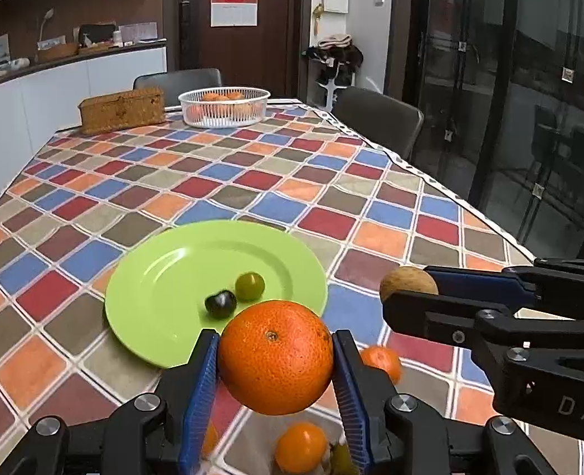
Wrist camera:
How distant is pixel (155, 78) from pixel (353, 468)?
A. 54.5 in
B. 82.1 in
A
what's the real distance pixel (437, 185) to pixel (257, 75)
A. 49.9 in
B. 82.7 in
B
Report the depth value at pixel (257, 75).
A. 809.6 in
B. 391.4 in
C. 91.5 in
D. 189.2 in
C
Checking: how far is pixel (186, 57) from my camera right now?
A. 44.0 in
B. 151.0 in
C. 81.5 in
C
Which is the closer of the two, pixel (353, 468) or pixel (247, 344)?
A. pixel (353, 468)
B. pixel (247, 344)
B
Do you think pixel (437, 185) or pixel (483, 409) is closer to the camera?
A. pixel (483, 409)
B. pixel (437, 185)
A
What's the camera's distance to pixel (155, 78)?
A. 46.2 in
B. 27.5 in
A
